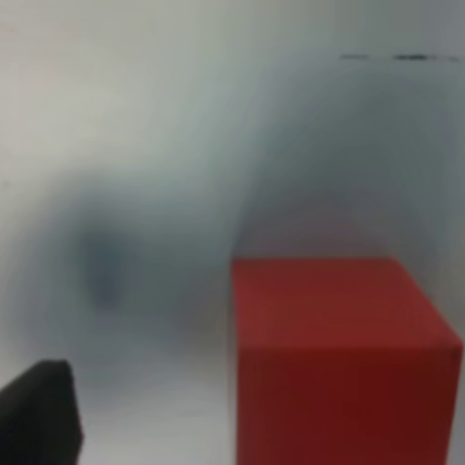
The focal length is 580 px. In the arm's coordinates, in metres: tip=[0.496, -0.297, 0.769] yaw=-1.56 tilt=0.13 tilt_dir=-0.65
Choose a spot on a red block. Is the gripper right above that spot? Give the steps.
Red block: at (349, 357)
Where the gripper would land: (287, 386)
Gap right in the image ≈ 0.009 m
Gap up in the image ≈ 0.014 m
Image right, in the arm's axes = (cos(yaw), sin(yaw)) = (cos(-1.56), sin(-1.56)) = (0.011, -1.000)
Image up, in the arm's axes = (-sin(yaw), cos(yaw)) = (1.000, 0.011)
Move = gap right × image right + gap up × image up = 0.009 × (0.011, -1.000) + 0.014 × (1.000, 0.011) = (0.014, -0.009) m
Goal = tip + move = (0.496, -0.297) + (0.014, -0.009) = (0.510, -0.306) m
Distance to move = √(0.014² + (-0.009)²) = 0.017 m
Lined up (within 0.02 m)? 0.017 < 0.02, so yes
